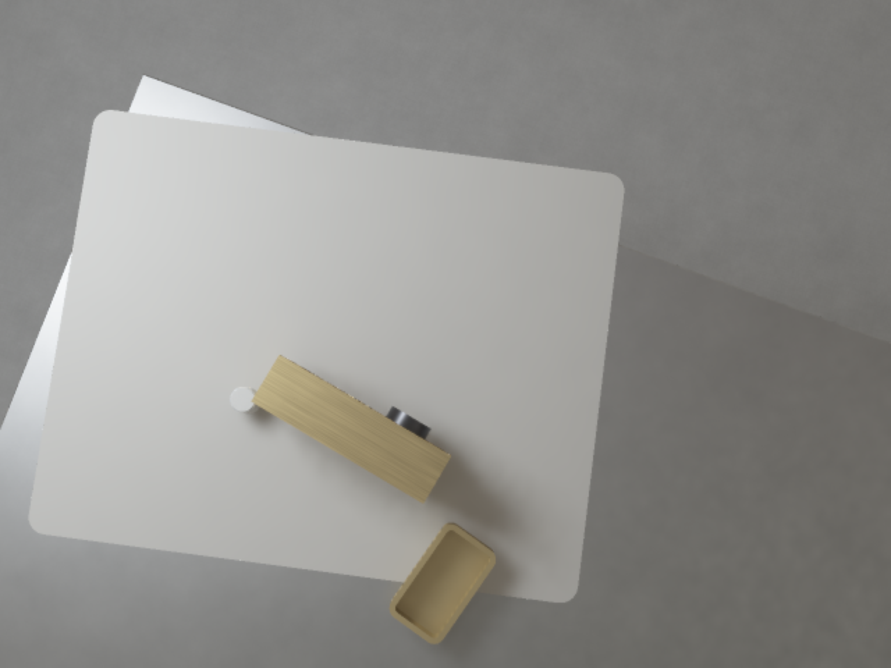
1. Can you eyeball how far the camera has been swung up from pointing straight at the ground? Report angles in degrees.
6
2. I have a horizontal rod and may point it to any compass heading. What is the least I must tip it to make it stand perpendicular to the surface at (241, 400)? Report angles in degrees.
90
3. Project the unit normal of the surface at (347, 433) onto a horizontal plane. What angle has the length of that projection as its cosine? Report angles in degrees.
90
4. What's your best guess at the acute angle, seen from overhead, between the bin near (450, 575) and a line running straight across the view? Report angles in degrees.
55
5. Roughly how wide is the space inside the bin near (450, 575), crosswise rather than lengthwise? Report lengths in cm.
5
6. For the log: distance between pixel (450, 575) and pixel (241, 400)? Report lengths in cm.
25
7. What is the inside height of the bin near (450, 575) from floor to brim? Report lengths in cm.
2
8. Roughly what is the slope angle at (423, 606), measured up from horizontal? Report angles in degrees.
0
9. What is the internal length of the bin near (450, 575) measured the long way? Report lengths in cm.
9
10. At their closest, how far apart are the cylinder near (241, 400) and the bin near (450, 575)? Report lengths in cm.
20
